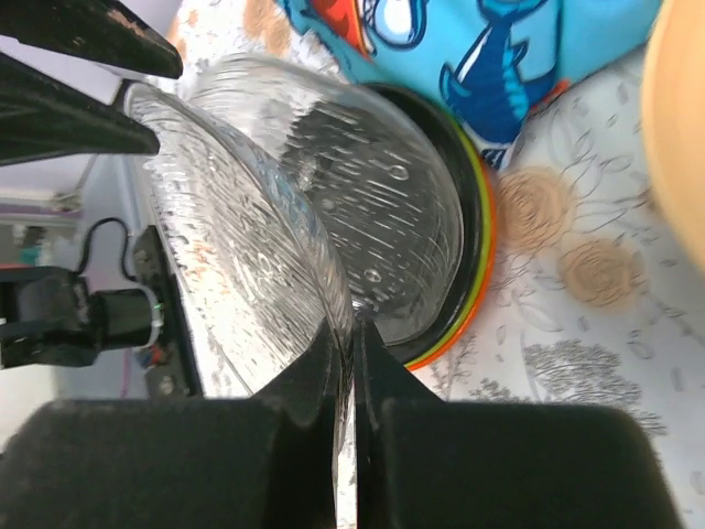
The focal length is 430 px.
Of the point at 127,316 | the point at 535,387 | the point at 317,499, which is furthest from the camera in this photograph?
the point at 127,316

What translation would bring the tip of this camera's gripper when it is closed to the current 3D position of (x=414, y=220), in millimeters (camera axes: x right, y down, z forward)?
(31, -42, 55)

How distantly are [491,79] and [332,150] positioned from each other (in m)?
0.088

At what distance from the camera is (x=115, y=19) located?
15.4 centimetres

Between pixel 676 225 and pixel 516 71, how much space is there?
7.7 cm

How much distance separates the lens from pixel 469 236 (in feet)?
0.609

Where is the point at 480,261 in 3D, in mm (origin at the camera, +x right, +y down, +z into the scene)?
(54, -3, 183)

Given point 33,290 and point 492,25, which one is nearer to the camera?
point 492,25

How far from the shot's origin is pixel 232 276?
18.3 centimetres

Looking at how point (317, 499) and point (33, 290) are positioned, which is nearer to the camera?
point (317, 499)

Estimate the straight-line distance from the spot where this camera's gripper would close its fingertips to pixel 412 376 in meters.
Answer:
0.059

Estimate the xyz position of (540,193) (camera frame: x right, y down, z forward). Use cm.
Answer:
(8.4, -3.4, 19.3)

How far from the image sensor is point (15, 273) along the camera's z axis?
0.369 meters

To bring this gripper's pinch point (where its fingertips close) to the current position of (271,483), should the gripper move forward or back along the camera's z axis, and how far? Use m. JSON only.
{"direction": "back", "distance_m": 0.114}

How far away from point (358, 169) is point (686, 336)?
154 millimetres

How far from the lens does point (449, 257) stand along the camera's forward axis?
0.193m

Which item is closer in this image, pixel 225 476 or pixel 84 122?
pixel 225 476

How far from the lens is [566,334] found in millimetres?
186

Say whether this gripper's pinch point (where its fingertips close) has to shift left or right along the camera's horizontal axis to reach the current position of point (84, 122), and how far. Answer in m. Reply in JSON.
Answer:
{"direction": "left", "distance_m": 0.090}

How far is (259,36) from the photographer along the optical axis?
0.340 metres

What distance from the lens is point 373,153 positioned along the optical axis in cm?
21.1

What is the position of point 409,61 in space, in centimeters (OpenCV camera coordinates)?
(2.5, -9.1, 18.9)

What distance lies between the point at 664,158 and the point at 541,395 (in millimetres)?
108

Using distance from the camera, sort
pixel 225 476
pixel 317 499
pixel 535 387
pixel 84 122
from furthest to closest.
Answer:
pixel 535 387 > pixel 84 122 > pixel 317 499 > pixel 225 476

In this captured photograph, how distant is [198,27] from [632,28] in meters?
0.391

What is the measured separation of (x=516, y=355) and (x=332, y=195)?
0.398ft

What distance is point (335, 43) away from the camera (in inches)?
9.16
